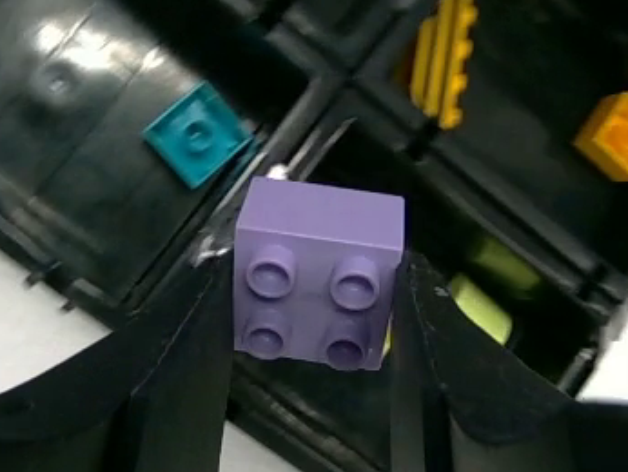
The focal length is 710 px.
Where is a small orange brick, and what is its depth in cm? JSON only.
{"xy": [623, 137], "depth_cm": 34.3}
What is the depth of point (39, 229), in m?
0.291
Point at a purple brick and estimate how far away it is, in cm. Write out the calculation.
Pixel: (318, 245)
Edge pixels: (303, 360), (327, 186)
Apparent span = √((327 − 303)² + (360 − 186)²) = 176 px
Real span ≈ 3.5 cm
Distance = focal length × real span ÷ apparent span = 710 × 3.5 ÷ 176 = 14.1 cm
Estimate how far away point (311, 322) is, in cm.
13.6
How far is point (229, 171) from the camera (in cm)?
31.0
